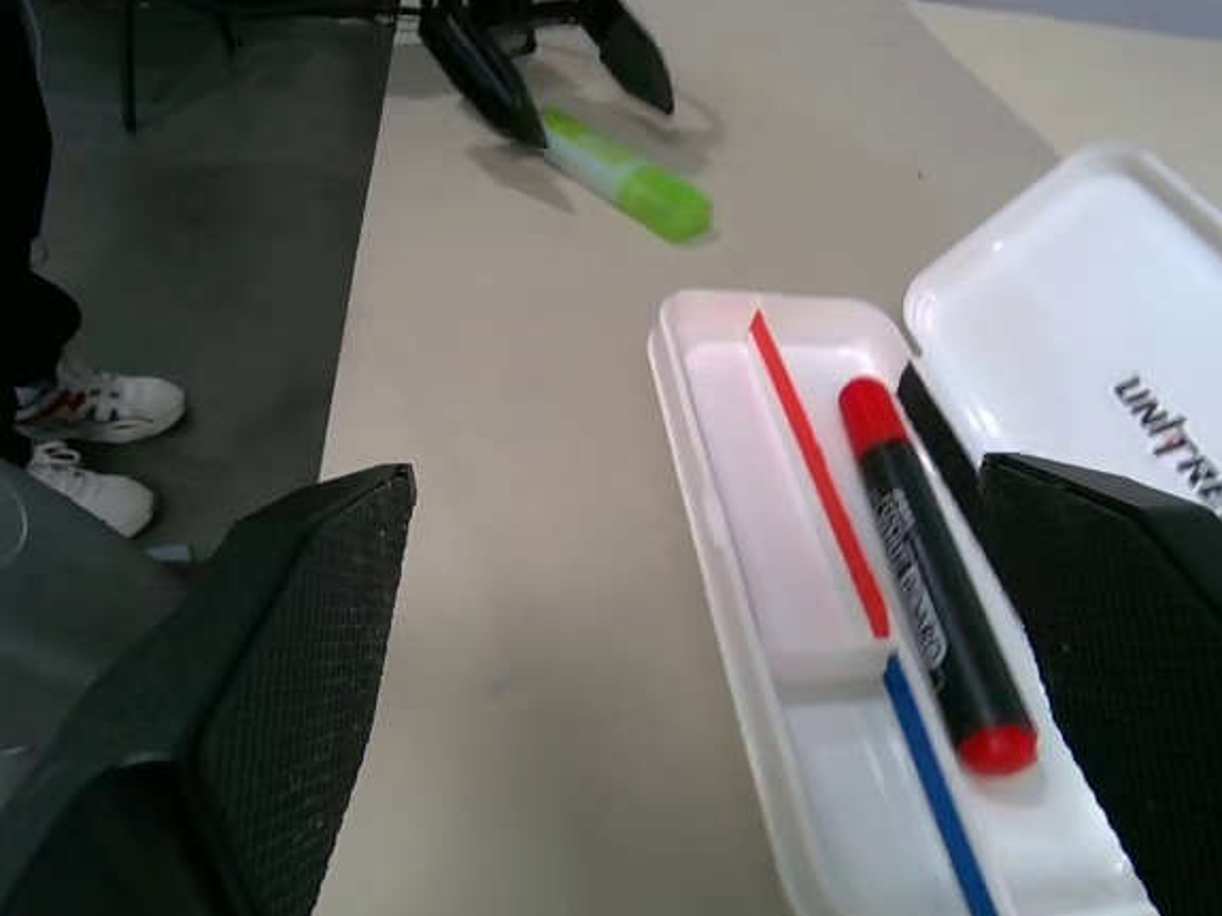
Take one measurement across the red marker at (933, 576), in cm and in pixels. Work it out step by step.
Actual size ≈ 1.8 cm
Edges: (900, 591), (964, 563)
Apparent size = √((964 - 900)² + (591 - 563)²) = 70 px
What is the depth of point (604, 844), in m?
0.178
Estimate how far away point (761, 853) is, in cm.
18.1
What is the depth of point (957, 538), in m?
0.254
